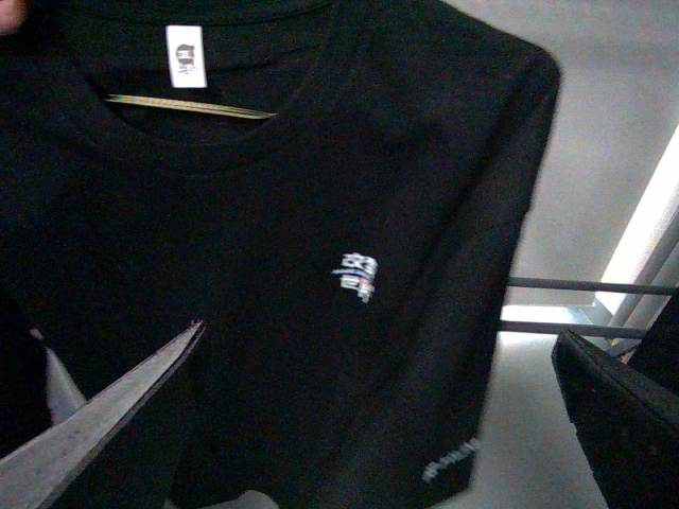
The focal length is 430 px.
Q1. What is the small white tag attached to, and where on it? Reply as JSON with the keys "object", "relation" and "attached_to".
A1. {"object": "small white tag", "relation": "on the inside back of the neckline of", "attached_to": "black shirt"}

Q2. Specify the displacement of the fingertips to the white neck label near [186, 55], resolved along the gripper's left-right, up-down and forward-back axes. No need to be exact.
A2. Left by 9 centimetres / up by 5 centimetres / forward by 16 centimetres

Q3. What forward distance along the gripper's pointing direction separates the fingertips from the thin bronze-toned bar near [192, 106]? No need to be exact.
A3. 16 centimetres

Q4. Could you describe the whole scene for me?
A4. A black crew-neck shirt fills most of the view, with a white label inside its neck, a small light-coloured design on the chest and pale lettering near a sleeve end. A thin gold-toned bar shows through the neck opening. Behind it is a plain grey surface with dark horizontal rods at the right, and parts of what is likely the gripper show at the lower edges.

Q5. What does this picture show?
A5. It shows a close view of a black shirt with a small chest design, in front of a grey background with dark horizontal rods to the right.

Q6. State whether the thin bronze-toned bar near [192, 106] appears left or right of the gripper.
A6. Left

